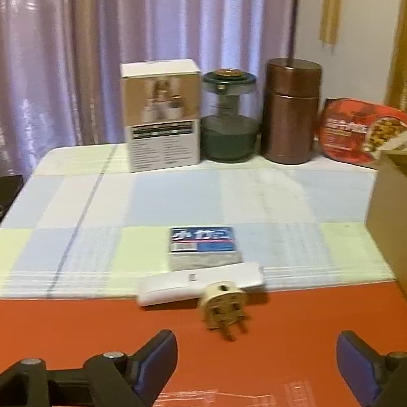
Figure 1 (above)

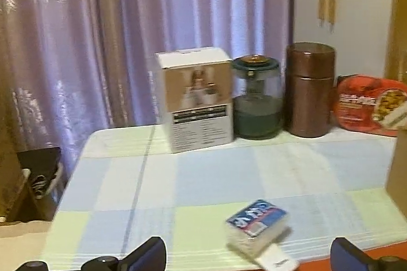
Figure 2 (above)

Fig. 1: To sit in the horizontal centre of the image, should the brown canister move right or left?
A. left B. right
A
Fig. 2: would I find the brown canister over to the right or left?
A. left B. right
B
